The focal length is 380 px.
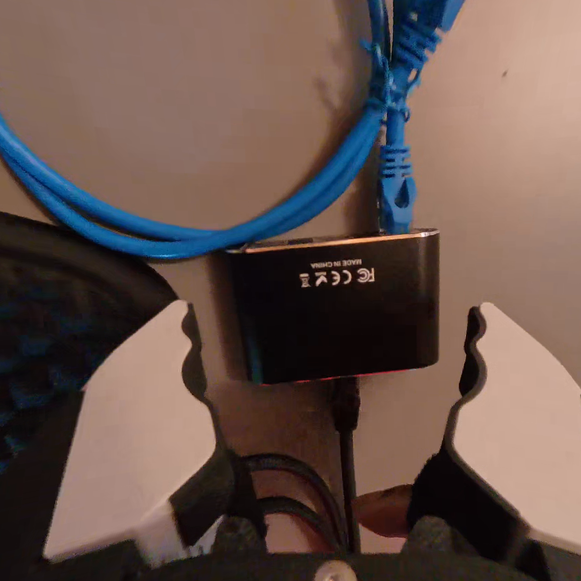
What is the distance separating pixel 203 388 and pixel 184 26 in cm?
12.0

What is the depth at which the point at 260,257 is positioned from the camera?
0.441ft

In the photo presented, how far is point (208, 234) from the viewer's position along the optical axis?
5.82 inches

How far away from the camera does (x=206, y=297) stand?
15.9 cm

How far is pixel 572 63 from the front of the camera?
0.134 meters

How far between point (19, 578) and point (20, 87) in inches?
5.95

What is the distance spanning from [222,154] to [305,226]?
3.9 centimetres

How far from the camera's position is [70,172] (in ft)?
0.498

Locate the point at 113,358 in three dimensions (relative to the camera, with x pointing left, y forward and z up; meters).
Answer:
(0.043, 0.099, -0.018)

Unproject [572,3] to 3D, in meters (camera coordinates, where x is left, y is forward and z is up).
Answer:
(-0.098, 0.130, 0.099)

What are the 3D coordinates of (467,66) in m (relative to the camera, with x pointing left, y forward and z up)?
(-0.064, 0.137, 0.079)

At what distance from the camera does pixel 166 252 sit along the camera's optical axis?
0.145m

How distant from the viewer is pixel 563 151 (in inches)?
5.51

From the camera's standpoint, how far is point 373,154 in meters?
0.144

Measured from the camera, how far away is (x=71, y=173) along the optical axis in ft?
0.499
